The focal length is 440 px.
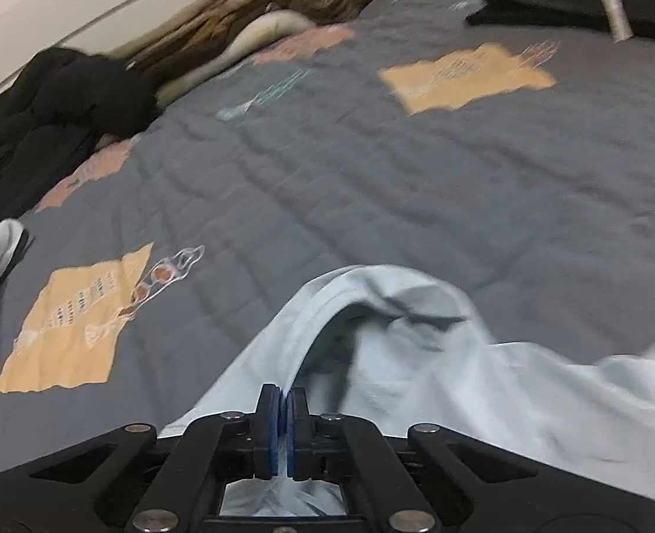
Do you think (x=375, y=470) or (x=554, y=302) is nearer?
(x=375, y=470)

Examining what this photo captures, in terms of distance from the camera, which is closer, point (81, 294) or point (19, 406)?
point (19, 406)

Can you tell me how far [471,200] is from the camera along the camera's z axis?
1.045 ft

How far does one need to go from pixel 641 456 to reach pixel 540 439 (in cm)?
4.8

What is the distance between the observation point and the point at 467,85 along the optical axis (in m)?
0.485

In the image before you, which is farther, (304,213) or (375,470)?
(304,213)

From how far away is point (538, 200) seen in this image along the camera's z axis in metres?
0.294

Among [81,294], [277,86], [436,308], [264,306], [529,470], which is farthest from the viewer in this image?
[277,86]

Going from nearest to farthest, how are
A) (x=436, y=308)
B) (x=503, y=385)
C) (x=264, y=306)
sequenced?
(x=503, y=385) < (x=436, y=308) < (x=264, y=306)

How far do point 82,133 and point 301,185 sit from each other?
699 mm

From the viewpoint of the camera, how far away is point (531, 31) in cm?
56.3

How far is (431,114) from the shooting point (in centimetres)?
45.0

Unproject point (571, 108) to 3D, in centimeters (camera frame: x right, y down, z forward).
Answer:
(25.1, -16.1, 37.6)

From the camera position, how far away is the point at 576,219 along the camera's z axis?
266mm

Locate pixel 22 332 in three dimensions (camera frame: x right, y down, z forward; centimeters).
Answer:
(-33.9, 7.0, 40.0)

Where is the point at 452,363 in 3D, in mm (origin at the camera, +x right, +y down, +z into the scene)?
(58, 44, 194)

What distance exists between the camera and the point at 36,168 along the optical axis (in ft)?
2.542

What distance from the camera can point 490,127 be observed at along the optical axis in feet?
1.289

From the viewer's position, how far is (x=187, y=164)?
56.0 centimetres

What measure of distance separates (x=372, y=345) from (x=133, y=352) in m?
0.204

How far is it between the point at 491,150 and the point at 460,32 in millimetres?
428

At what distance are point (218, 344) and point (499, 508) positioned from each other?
0.251 m

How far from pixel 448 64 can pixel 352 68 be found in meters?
0.172
